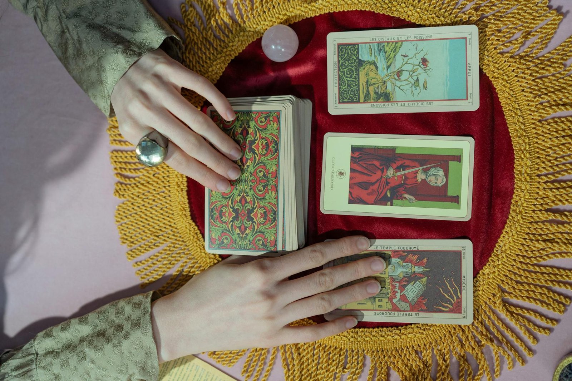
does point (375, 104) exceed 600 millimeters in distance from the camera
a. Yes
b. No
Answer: b.
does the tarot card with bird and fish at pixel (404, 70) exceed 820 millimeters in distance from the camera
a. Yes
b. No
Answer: b.
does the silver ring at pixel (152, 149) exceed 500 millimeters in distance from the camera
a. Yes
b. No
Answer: b.
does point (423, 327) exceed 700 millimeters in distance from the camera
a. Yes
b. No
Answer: b.
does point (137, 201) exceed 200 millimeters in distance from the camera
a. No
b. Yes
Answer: b.
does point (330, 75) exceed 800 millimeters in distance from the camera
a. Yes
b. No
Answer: b.
